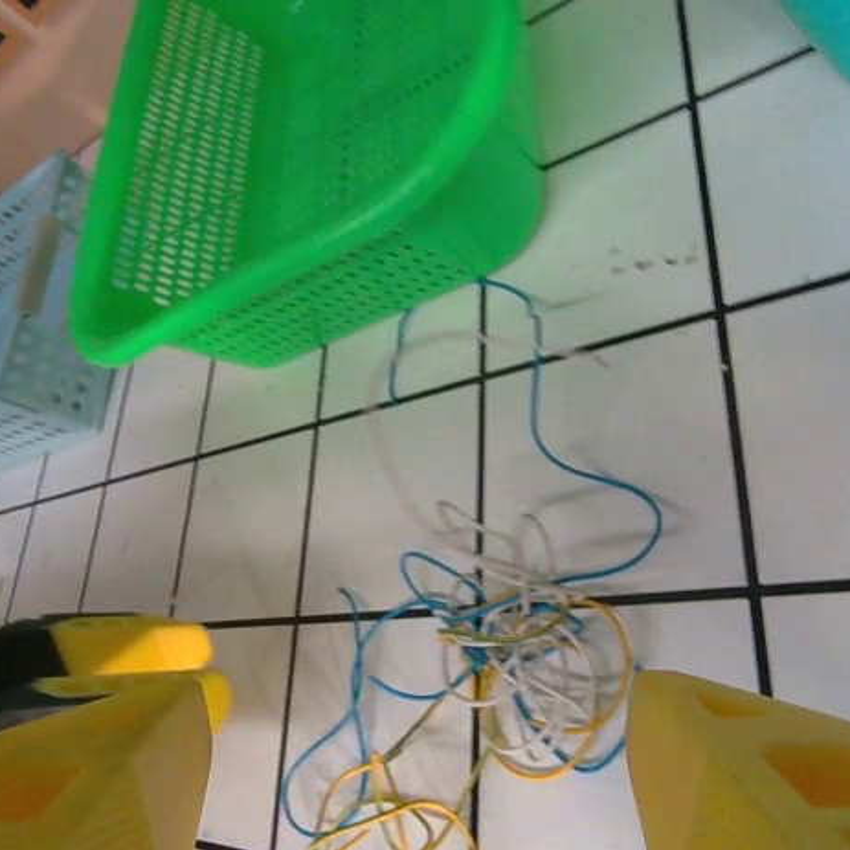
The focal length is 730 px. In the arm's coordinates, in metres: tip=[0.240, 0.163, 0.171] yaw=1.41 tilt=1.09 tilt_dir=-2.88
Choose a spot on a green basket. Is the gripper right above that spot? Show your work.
Green basket: at (318, 166)
Spot straight below the gripper: (762, 770)
Error right in the picture ≈ -0.174 m
Error up in the picture ≈ 0.349 m
Picture right, in the arm's axes = (cos(yaw), sin(yaw)) = (cos(1.41), sin(1.41)) = (0.160, 0.987)
Picture up, in the arm's axes = (-sin(yaw), cos(yaw)) = (-0.987, 0.160)
Move = error right · picture right + error up · picture up = -0.174 · (0.160, 0.987) + 0.349 · (-0.987, 0.160) = (-0.372, -0.116) m
New position = tip + move = (0.240, 0.163) + (-0.372, -0.116) = (-0.132, 0.047) m
Distance to move = √((-0.372)² + (-0.116)²) = 0.390 m
Lined up (within 0.02 m)? 0.390 ≥ 0.02, so no
